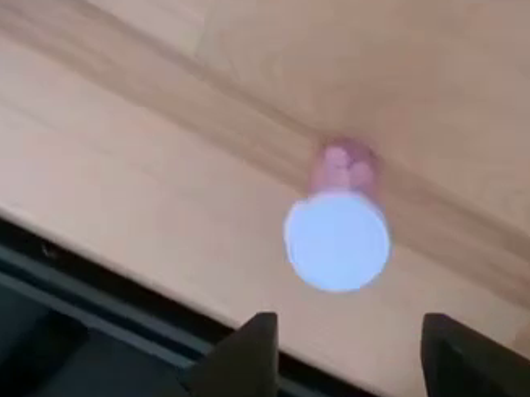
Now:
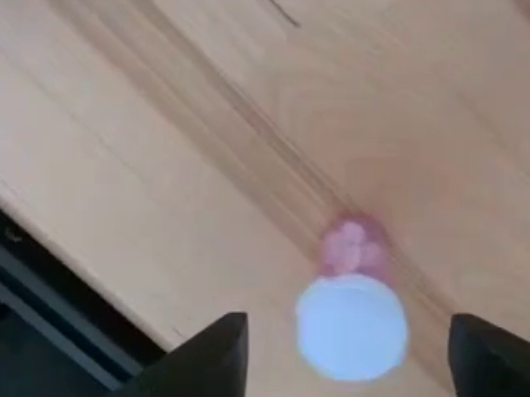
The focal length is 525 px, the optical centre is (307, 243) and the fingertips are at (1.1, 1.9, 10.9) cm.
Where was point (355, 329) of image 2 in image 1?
[338, 240]
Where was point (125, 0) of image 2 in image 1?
[67, 9]
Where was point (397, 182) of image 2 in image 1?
[366, 98]
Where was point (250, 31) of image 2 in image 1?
[185, 0]
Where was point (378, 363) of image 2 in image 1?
[369, 265]
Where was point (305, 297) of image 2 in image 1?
[288, 224]
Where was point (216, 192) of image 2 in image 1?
[207, 160]
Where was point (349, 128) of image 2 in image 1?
[304, 61]
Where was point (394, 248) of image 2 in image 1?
[384, 162]
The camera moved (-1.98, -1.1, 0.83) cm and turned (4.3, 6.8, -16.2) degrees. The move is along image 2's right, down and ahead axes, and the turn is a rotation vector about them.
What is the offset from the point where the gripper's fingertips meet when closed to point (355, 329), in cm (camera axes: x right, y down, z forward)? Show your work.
Match in image 1: (338, 240)
Lens distortion: small
Without the rotation = (338, 240) rotated by (-4.3, -6.8, 16.2) degrees = (270, 279)
Shift in x = 270 - 355 = -85 px
Pixels from centre = 270 - 307 = -37 px
Depth = (focal length * move right - pixels from centre * move ahead) / shift = (525 * (-1.98) - (-37) * 0.83) / (-85) = (-1039.5 - (-30.71)) / (-85) = -1008.79 / (-85) = 11.9 cm
Right of the camera = (x - centre x) * depth / focal length = (355 - 307) * 11.9 / 525 = 1.1 cm
Down from the camera = (y - centre y) * depth / focal length = (329 - 243) * 11.9 / 525 = 1.9 cm
Offset = (right, down, depth) - fingertips = (1.1, 1.9, 11.9) - (1.1, 1.9, 10.9) = (0.0, 0.0, 1.0) cm
Would the fingertips close on that exact spot? maybe
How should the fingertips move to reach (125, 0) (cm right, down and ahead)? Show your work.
Match in image 1: (67, 9)
Lens distortion: small
Without the rotation = (67, 9) rotated by (-4.3, -6.8, 16.2) degrees = (71, -24)
Shift in x = 71 - 125 = -54 px
Pixels from centre = 71 - 307 = -236 px
Depth = (focal length * move right - pixels from centre * move ahead) / shift = (525 * (-1.98) - (-236) * 0.83) / (-54) = (-1039.5 - (-195.88)) / (-54) = -843.62 / (-54) = 15.6 cm
Right of the camera = (x - centre x) * depth / focal length = (125 - 307) * 15.6 / 525 = -5.4 cm
Down from the camera = (y - centre y) * depth / focal length = (0 - 243) * 15.6 / 525 = -7.2 cm
Offset = (right, down, depth) - fingertips = (-5.4, -7.2, 15.6) - (1.1, 1.9, 10.9) = (-6.5, -9.1, 4.7) cm
Would the fingertips close on that exact spot? no
